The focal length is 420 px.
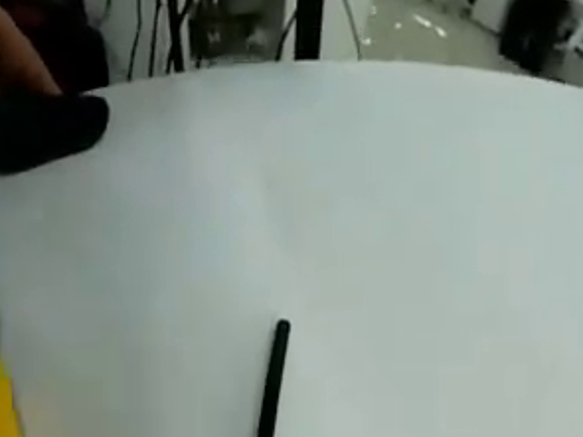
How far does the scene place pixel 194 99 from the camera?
0.33 m

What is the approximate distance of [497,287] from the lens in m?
0.22

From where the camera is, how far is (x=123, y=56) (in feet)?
4.48

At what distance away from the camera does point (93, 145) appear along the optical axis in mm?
277

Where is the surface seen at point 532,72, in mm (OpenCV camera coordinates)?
(1936, -1264, 2839)

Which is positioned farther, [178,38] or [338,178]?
[178,38]

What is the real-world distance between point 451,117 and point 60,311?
1.110ft

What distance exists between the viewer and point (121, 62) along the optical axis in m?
1.38

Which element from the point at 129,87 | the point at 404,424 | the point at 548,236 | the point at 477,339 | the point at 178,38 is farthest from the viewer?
the point at 178,38

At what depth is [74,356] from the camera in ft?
0.54

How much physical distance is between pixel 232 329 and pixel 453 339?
10.9 cm

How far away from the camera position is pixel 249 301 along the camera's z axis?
0.20 metres

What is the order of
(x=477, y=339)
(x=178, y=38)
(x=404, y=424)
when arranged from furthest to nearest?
(x=178, y=38) → (x=477, y=339) → (x=404, y=424)

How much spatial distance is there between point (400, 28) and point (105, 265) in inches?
128.98

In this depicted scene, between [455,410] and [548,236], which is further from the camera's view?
[548,236]

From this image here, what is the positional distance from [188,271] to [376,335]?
3.86 inches

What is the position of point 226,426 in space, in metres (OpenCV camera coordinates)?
(-0.026, 0.083, 0.152)

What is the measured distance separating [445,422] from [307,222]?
0.13m

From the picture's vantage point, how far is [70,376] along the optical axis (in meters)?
0.16

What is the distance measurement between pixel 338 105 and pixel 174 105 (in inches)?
5.19

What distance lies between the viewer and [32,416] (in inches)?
5.56

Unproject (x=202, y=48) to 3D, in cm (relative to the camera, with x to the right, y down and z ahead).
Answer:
(-45.2, -94.0, 211.1)

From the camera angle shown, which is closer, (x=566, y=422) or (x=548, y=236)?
(x=566, y=422)
